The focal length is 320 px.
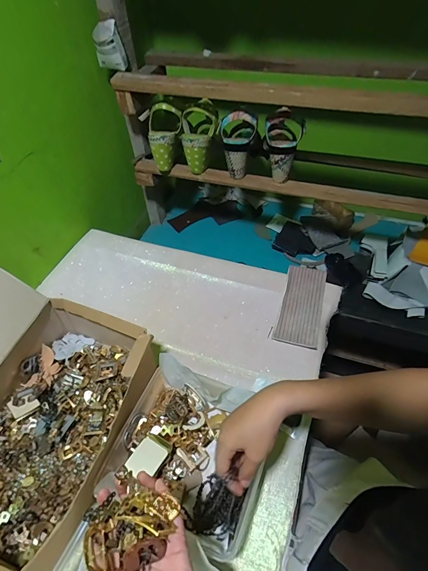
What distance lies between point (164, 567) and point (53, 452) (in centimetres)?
26.7

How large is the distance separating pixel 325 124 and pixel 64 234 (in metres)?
0.697

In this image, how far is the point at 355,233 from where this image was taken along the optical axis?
0.921 m

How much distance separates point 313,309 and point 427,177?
45.4cm

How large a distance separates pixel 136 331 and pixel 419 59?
678 millimetres

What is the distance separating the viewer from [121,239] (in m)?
0.788

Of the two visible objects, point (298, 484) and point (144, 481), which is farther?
point (298, 484)

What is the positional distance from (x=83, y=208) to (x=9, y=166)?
8.15 inches

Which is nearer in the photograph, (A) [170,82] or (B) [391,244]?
(A) [170,82]

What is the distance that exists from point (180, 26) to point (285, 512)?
1.019 metres

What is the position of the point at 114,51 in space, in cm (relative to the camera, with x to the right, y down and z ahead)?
(-20.4, -47.8, 66.4)

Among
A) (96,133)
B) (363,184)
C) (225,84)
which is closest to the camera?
(225,84)

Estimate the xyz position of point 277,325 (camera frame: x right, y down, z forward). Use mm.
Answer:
(122, 77, 623)

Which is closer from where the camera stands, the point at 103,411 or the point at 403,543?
the point at 403,543

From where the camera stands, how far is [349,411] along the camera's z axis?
0.352 metres

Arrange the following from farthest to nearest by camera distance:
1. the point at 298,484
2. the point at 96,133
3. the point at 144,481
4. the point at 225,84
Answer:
the point at 96,133 > the point at 225,84 > the point at 298,484 > the point at 144,481

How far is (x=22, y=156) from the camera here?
0.604 metres

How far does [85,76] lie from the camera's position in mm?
683

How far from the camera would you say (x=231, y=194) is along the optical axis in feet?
3.557

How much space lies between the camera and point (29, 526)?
0.428m

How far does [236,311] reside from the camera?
0.652m

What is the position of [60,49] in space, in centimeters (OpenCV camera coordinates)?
(-29.5, -45.1, 62.2)

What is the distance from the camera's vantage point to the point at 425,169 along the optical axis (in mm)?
746
